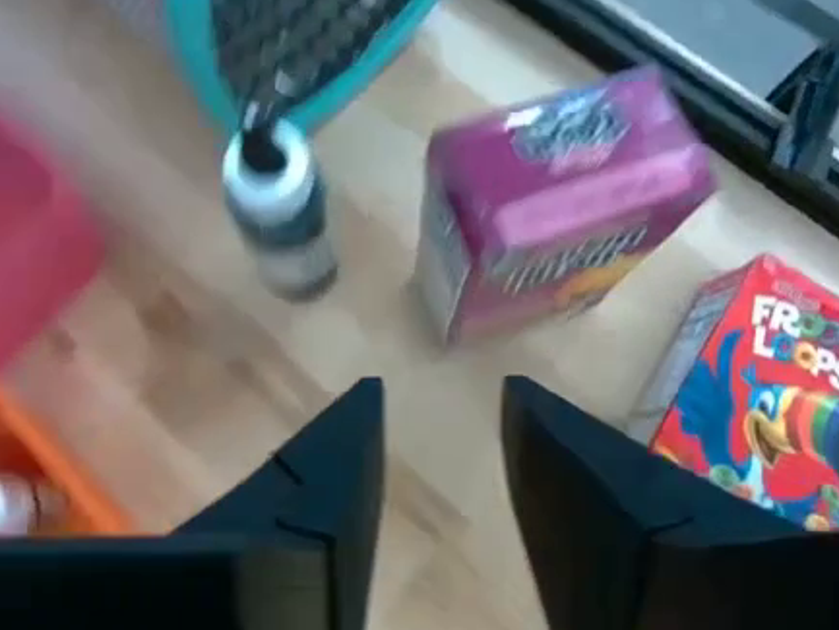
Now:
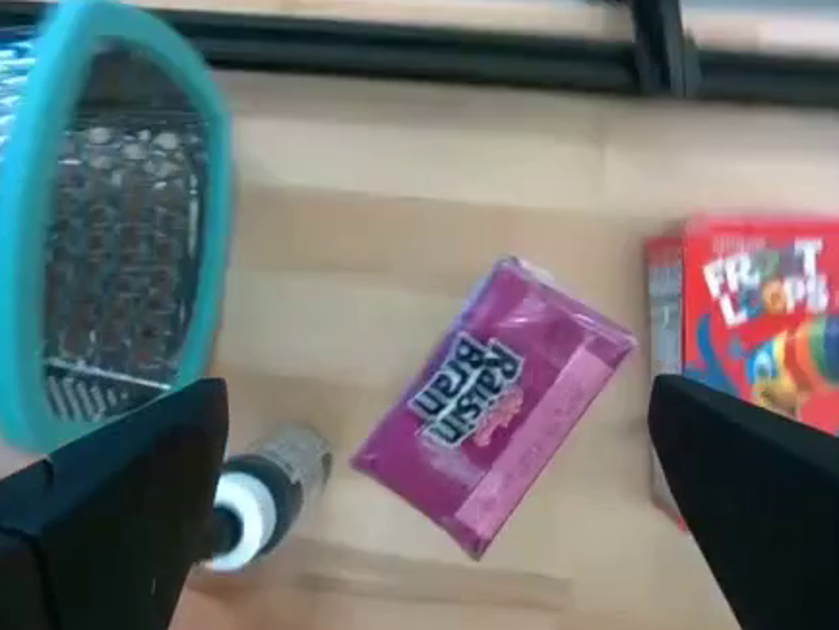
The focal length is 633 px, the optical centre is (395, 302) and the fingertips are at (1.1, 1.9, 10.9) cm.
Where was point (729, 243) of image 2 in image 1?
[789, 290]
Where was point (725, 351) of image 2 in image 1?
[739, 370]
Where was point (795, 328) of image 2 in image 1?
[810, 390]
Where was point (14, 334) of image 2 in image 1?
out of view
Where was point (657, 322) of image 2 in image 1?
[684, 337]
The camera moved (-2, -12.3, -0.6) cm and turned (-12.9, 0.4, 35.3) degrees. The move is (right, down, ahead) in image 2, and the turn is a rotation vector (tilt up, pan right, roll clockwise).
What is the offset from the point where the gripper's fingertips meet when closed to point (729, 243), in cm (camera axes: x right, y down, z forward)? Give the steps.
Same point in image 1: (789, 290)
Lens distortion: small
With the camera's turn undone = (789, 290) rotated by (12.9, -0.4, -35.3) degrees = (683, -91)
Shift in y = -91 − 243 = -334 px
Pixels from centre = -91 − 302 = -393 px
Depth = (focal length × move down − pixels from centre × move ahead) ÷ shift = (633 × (-12.3) − (-393) × (-0.6)) ÷ (-334) = (-7785.9 − 235.8) ÷ (-334) = -8021.7 ÷ (-334) = 24.0 cm
Right of the camera = (x − centre x) × depth ÷ focal length = (729 − 395) × 24.0 ÷ 633 = 12.7 cm
Down from the camera = (y − centre y) × depth ÷ focal length = (243 − 302) × 24.0 ÷ 633 = -2.2 cm
From the fingertips = (right, down, depth) − fingertips = (12.7, -2.2, 24.0) − (1.1, 1.9, 10.9) = (11.6, -4.1, 13.1) cm
Would the fingertips close on that exact spot? no
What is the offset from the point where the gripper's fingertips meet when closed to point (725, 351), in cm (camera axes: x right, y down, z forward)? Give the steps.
Same point in image 1: (739, 370)
Lens distortion: small
With the camera's turn undone = (739, 370) rotated by (12.9, -0.4, -35.3) degrees = (678, 18)
Shift in y = 18 − 351 = -333 px
Pixels from centre = 18 − 302 = -284 px
Depth = (focal length × move down − pixels from centre × move ahead) ÷ shift = (633 × (-12.3) − (-284) × (-0.6)) ÷ (-333) = (-7785.9 − 170.4) ÷ (-333) = -7956.3 ÷ (-333) = 23.9 cm
Right of the camera = (x − centre x) × depth ÷ focal length = (725 − 395) × 23.9 ÷ 633 = 12.5 cm
Down from the camera = (y − centre y) × depth ÷ focal length = (351 − 302) × 23.9 ÷ 633 = 1.9 cm
From the fingertips = (right, down, depth) − fingertips = (12.5, 1.9, 23.9) − (1.1, 1.9, 10.9) = (11.4, 0.0, 13.0) cm
Would the fingertips close on that exact spot? no
